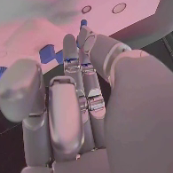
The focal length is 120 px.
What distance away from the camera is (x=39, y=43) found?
16.1 cm

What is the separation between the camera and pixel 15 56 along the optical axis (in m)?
0.17

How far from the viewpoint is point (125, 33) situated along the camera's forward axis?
27.3 centimetres

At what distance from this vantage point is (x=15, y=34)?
4.80 inches

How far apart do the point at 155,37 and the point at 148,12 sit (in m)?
0.33

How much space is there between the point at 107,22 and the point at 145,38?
0.31 m

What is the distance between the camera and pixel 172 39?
1.817ft

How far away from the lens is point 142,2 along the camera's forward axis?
6.07 inches

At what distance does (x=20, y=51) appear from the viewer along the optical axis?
0.16m

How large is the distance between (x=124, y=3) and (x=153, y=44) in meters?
0.54

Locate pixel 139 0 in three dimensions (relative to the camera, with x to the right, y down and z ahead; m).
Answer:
(0.076, -0.105, 0.148)

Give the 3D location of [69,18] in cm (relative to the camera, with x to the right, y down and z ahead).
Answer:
(-2.3, -6.6, 13.7)

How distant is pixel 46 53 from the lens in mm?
175

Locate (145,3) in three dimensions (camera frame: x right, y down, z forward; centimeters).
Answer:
(9.2, -11.2, 16.0)

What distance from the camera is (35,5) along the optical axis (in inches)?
3.91
